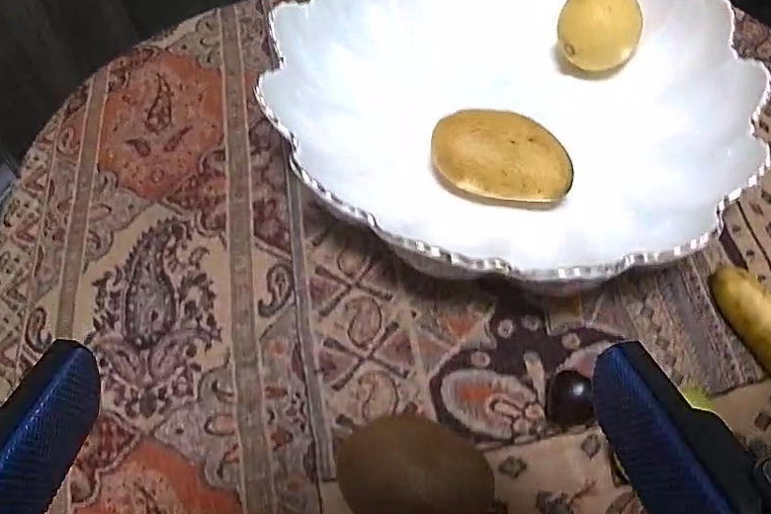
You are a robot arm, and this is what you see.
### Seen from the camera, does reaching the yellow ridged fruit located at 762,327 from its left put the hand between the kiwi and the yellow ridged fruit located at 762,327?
yes

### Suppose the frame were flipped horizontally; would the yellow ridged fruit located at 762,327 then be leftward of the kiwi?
yes

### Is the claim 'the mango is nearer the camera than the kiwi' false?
yes

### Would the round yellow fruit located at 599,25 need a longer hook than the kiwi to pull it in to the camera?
yes

